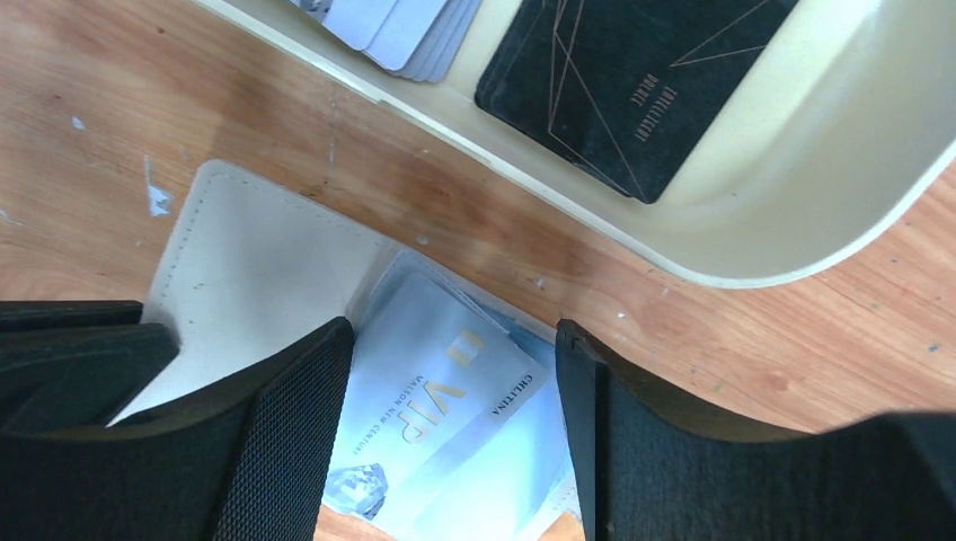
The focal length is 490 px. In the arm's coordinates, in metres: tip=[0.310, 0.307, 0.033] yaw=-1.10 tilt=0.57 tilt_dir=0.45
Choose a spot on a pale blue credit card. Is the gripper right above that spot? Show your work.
Pale blue credit card: pixel (440, 406)
Going straight down, the gripper lands at: (454, 331)
Error right in the image: about -0.006 m
Error up in the image: about -0.026 m
Image right, in the arm's axes = (cos(yaw), sin(yaw)) = (cos(-1.10), sin(-1.10)) = (0.454, -0.891)
Image up, in the arm's axes = (-sin(yaw), cos(yaw)) = (0.891, 0.454)
Move = error right * image right + error up * image up = -0.006 * (0.454, -0.891) + (-0.026) * (0.891, 0.454) = (-0.026, -0.006) m
New position = tip + move = (0.310, 0.307) + (-0.026, -0.006) = (0.284, 0.301) m
Distance to move = sqrt((-0.026)^2 + (-0.006)^2) = 0.027 m
Lined up (within 0.02 m)? 0.027 >= 0.02, so no
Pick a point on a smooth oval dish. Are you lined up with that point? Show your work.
Smooth oval dish: pixel (722, 266)
Going straight down, the gripper lands at: (454, 331)
Error right in the image: about 0.061 m
Error up in the image: about 0.030 m
Image right, in the arm's axes = (cos(yaw), sin(yaw)) = (cos(-1.10), sin(-1.10)) = (0.454, -0.891)
Image up, in the arm's axes = (-sin(yaw), cos(yaw)) = (0.891, 0.454)
Move = error right * image right + error up * image up = 0.061 * (0.454, -0.891) + 0.030 * (0.891, 0.454) = (0.054, -0.041) m
New position = tip + move = (0.310, 0.307) + (0.054, -0.041) = (0.364, 0.266) m
Distance to move = sqrt(0.054^2 + (-0.041)^2) = 0.068 m
Lined up (within 0.02 m)? 0.068 >= 0.02, so no
